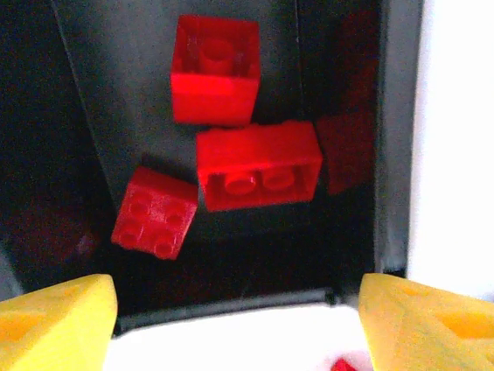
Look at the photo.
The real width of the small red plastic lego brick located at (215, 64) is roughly 3.2 cm.
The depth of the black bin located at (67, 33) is 14.1 cm.
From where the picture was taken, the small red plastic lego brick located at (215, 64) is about 12.7 cm away.
